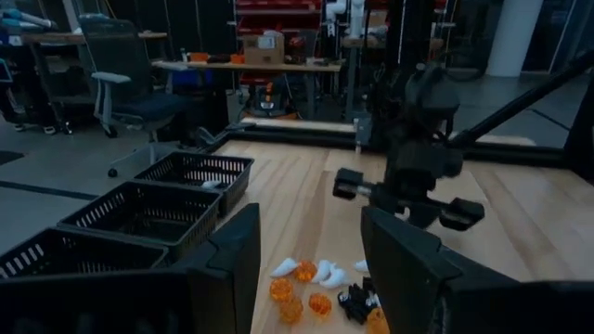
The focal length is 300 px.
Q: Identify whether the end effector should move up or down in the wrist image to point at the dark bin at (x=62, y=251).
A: down
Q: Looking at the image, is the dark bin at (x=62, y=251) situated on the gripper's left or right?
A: left
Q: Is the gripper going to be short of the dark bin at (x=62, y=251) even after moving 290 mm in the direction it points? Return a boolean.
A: false
